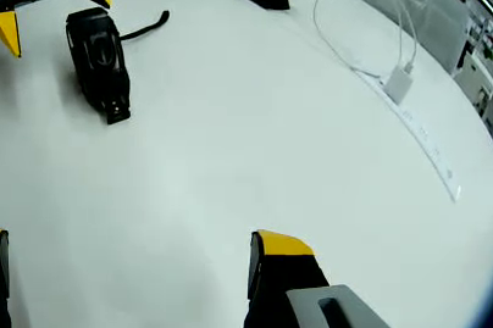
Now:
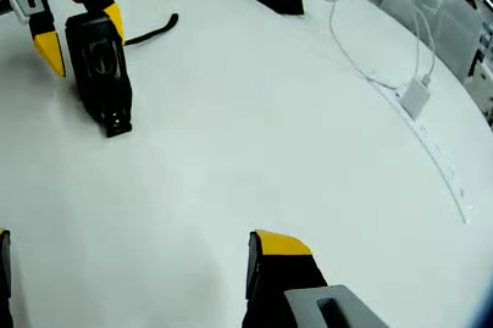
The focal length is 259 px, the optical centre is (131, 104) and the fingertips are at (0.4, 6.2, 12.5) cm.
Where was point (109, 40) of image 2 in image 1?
[108, 34]
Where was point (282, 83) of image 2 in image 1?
[269, 73]
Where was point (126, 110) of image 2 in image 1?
[124, 99]
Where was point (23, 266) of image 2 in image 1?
[21, 266]
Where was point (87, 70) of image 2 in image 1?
[88, 62]
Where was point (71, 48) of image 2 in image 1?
[72, 41]
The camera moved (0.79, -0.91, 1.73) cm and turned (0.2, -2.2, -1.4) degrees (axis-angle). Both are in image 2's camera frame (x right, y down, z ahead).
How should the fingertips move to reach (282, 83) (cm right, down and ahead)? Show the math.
Match in image 1: (269, 73)
Lens distortion: too large to triangulate
Estimated depth: about 26.1 cm
Right of the camera: about 17.4 cm
Down from the camera: about -2.4 cm
From the fingertips = (right, down, depth) - fingertips = (17.4, -2.4, 26.1) - (0.4, 6.2, 12.5) = (17.0, -8.6, 13.6) cm
Is that point where the fingertips would close? no
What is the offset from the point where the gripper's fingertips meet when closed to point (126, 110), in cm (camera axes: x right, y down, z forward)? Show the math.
Match in image 1: (124, 99)
Lens distortion: small
Without the rotation = (124, 99) rotated by (-0.2, 2.2, 1.4) degrees = (134, 100)
Parallax in y = 100 - 110 = -10 px
Pixels from centre = 100 - 104 = -4 px
Depth = (focal length * move down - pixels from centre * move ahead) / parallax = (259 * (-0.91) - (-4) * 1.73) / (-10) = (-235.69 - (-6.92)) / (-10) = -228.77 / (-10) = 22.9 cm
Right of the camera = (x - centre x) * depth / focal length = (126 - 131) * 22.9 / 259 = -0.4 cm
Down from the camera = (y - centre y) * depth / focal length = (110 - 104) * 22.9 / 259 = 0.5 cm
From the fingertips = (right, down, depth) - fingertips = (-0.4, 0.5, 22.9) - (0.4, 6.2, 12.5) = (-0.8, -5.7, 10.4) cm
Is that point where the fingertips would close? no
